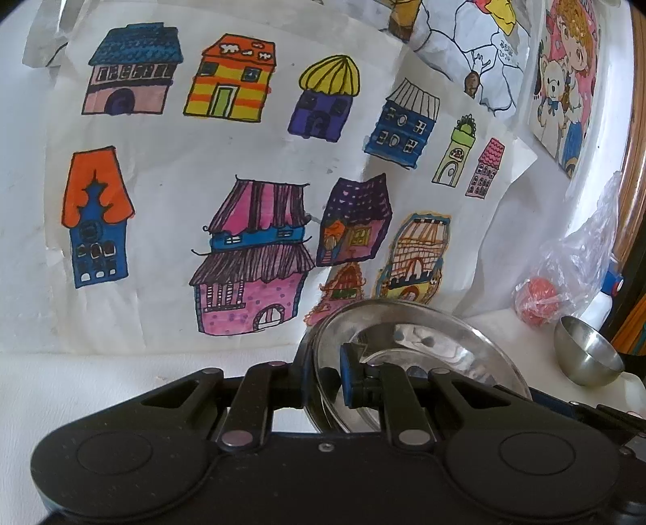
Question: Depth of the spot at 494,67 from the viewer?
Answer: Around 18.3 cm

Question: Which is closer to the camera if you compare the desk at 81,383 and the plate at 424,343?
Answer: The desk

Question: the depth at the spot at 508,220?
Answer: Around 30.6 cm

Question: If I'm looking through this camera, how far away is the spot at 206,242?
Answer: Around 16.2 cm

